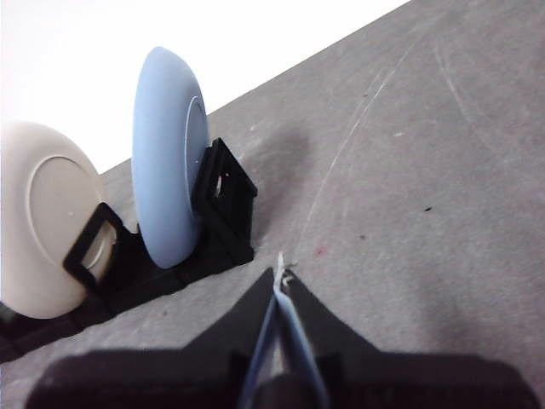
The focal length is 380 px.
What's the z-distance of the spot at pixel (3,193) from the camera (meters)?
In this image, the depth of the spot at pixel (3,193) is roughly 0.317 meters.
What's the z-distance of the spot at pixel (429,290) from the camera (meters)?
In this image, the depth of the spot at pixel (429,290) is roughly 0.240 meters.
What's the z-distance of the spot at pixel (324,160) from the camera (meters)?
In this image, the depth of the spot at pixel (324,160) is roughly 0.421 meters.
What's the z-distance of the spot at pixel (193,347) from the camera (meters)?
In this image, the depth of the spot at pixel (193,347) is roughly 0.079 meters.
What's the z-distance of the spot at pixel (246,341) from the camera (meters)?
In this image, the depth of the spot at pixel (246,341) is roughly 0.082 meters.
